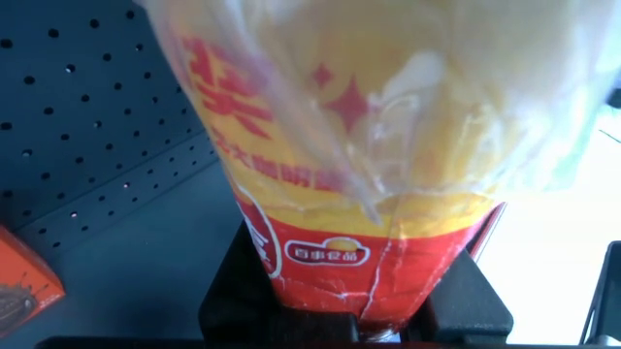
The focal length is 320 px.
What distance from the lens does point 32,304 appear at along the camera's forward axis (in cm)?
26.2

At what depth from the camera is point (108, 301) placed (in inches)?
12.22

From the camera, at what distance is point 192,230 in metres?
0.358

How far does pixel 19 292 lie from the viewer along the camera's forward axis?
249 millimetres

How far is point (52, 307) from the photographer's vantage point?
28.9 cm

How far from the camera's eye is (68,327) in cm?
28.8
